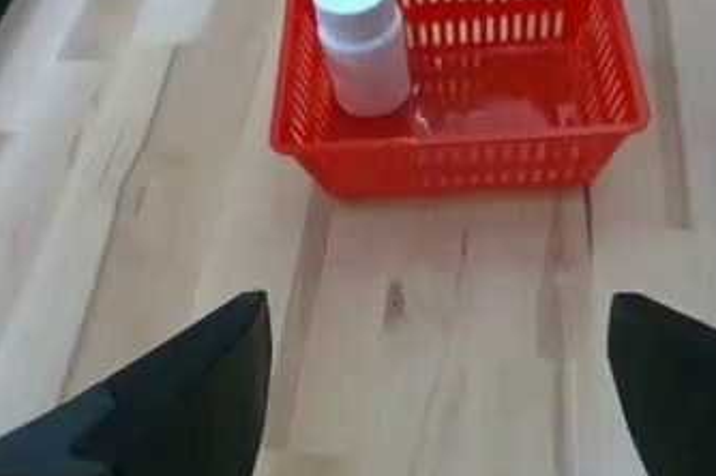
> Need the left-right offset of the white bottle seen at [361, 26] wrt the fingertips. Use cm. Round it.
2cm to the left, more or less.
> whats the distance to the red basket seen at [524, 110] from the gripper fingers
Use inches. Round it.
About 10in from the red basket seen at [524, 110].
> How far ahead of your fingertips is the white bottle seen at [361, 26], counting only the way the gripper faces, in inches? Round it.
Close to 9in.
